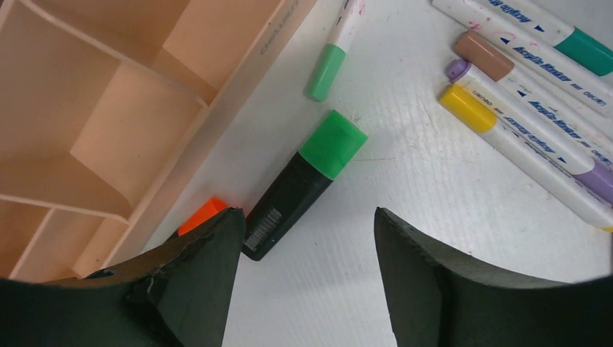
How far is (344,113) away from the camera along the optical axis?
187 mm

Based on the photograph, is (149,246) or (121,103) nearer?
(121,103)

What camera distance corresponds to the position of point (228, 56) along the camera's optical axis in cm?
18.7

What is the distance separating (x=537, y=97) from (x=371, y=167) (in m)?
0.10

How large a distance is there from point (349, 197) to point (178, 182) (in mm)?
105

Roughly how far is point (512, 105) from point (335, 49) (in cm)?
10.0

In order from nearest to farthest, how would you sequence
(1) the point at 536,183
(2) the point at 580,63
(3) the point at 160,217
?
(2) the point at 580,63 < (1) the point at 536,183 < (3) the point at 160,217

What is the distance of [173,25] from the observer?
18.6cm

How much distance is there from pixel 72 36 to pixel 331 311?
206mm

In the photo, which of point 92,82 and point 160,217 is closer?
point 92,82

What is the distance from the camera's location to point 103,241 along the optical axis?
0.21m

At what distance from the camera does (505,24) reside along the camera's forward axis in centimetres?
16.0

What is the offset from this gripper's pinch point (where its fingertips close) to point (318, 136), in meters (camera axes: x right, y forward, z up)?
(0.006, 0.029, 0.041)

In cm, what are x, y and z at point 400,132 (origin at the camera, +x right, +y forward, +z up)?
(5.3, 18.5, 2.6)

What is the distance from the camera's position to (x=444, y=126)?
0.595 ft

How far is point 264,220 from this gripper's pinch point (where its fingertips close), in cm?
5.1

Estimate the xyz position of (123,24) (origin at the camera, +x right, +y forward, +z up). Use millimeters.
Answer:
(-94, 155, 76)

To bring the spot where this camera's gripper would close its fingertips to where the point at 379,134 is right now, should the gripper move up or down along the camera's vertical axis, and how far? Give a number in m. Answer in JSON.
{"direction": "up", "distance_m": 0.043}

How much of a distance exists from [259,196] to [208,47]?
0.315 ft

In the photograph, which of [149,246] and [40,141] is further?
[149,246]

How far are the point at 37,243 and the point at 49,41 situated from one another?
103 mm

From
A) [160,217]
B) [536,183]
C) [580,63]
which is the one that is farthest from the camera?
[160,217]

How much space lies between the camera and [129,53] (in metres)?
0.14

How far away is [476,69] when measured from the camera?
16.7 centimetres

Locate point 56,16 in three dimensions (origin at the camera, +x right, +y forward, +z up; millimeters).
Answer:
(-95, 115, 59)

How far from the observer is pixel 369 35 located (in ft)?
0.58

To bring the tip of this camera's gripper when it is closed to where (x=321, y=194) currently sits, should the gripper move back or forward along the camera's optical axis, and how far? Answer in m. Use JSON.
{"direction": "forward", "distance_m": 0.049}
